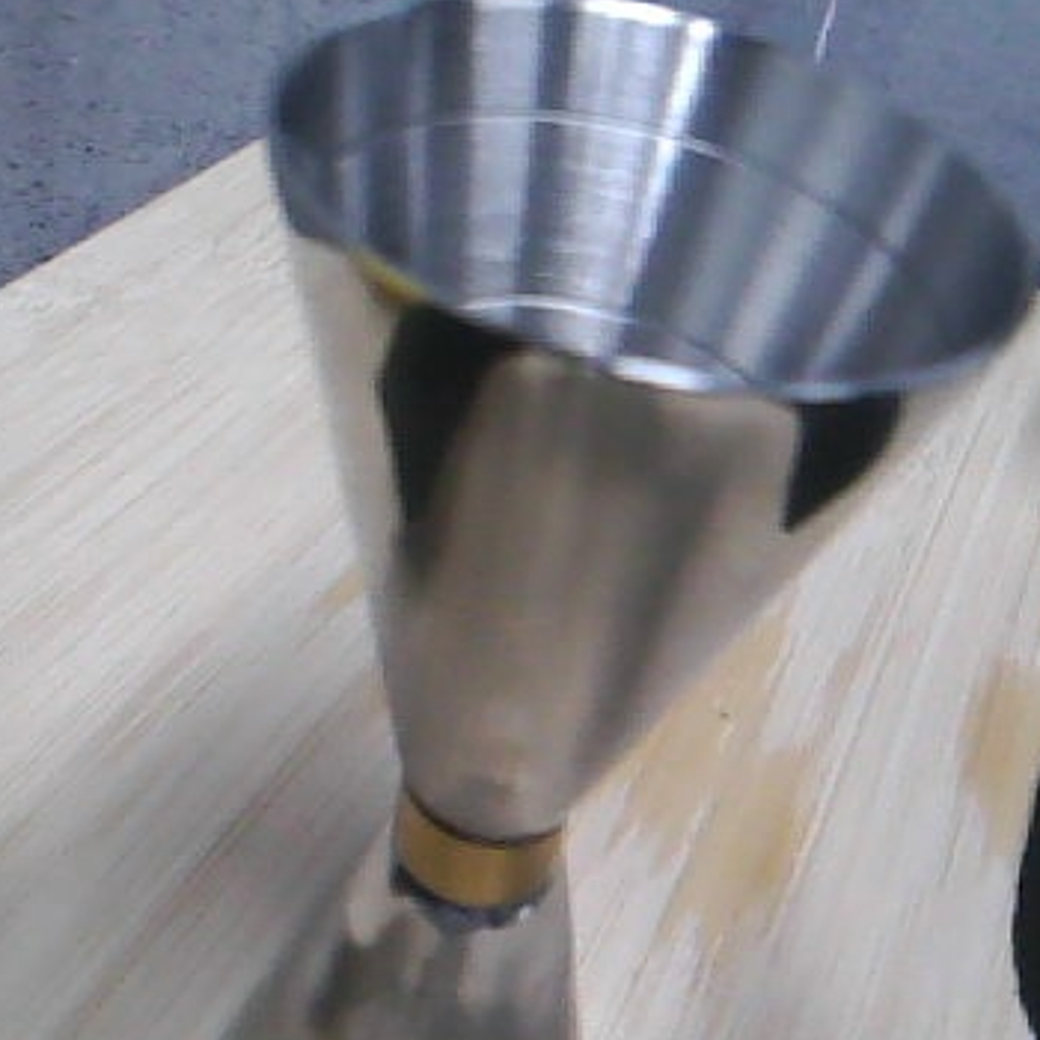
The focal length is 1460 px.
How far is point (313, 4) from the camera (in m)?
0.425
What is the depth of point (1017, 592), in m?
0.249
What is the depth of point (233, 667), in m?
0.203
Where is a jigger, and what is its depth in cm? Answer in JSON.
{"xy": [640, 280], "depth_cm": 11.1}
